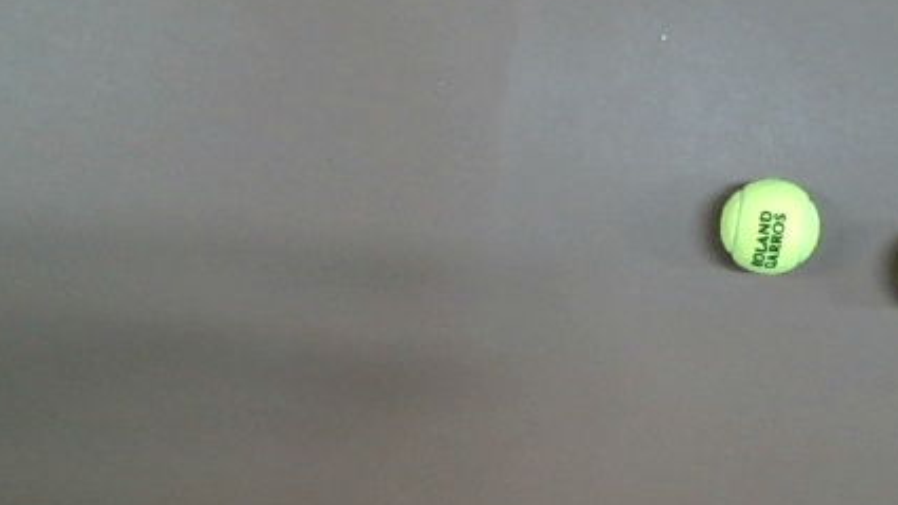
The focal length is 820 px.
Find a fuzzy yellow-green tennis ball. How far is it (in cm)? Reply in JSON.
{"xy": [768, 222], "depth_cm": 56.5}
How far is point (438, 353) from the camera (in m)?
0.64
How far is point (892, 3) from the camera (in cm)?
60.1
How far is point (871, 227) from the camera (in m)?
0.62
